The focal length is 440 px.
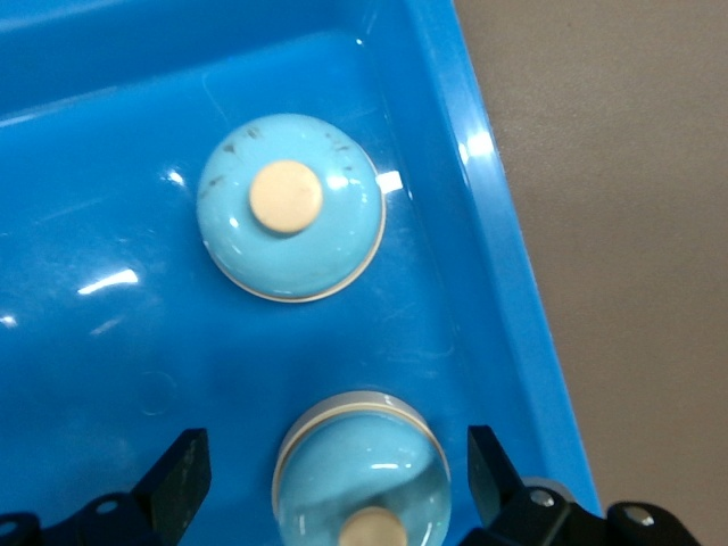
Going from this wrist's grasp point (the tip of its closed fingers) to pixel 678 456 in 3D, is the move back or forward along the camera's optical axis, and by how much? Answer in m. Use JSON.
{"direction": "forward", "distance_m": 0.021}

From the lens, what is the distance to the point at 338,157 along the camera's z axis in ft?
0.430

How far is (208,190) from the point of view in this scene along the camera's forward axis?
130 millimetres

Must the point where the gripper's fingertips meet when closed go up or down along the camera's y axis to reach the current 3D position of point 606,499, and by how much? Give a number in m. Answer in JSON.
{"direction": "down", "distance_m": 0.034}

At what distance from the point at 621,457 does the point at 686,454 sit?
1.15 inches

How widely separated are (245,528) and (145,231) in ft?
0.389

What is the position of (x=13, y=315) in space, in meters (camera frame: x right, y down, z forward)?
(-0.128, 0.015, 0.157)

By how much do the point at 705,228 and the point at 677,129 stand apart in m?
0.043

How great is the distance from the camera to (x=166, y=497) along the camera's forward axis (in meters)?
0.118

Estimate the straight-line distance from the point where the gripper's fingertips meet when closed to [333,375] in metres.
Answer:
0.022

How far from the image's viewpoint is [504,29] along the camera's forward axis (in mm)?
173

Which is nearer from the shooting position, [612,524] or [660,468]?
[612,524]

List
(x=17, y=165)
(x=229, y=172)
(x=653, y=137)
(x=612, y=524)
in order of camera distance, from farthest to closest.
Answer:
(x=653, y=137)
(x=17, y=165)
(x=229, y=172)
(x=612, y=524)

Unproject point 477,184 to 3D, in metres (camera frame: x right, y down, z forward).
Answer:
(0.035, -0.029, 0.141)

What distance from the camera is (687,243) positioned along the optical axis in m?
0.183

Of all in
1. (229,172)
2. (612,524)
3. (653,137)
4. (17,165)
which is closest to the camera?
(612,524)

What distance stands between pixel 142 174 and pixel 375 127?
3.45 inches

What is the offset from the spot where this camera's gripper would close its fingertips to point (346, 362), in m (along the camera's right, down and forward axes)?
(0.003, -0.026, 0.005)

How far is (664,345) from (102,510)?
0.205m

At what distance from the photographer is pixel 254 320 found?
0.542 ft

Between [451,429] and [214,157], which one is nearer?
[214,157]

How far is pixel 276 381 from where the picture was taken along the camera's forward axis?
0.548ft

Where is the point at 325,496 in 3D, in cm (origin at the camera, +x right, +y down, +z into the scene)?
(-1.3, 6.9, 13.7)

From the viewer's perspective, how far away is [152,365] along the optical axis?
0.533ft

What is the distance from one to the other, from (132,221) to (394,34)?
0.375ft

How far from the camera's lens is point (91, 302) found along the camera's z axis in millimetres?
160

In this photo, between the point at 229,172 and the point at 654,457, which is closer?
the point at 229,172
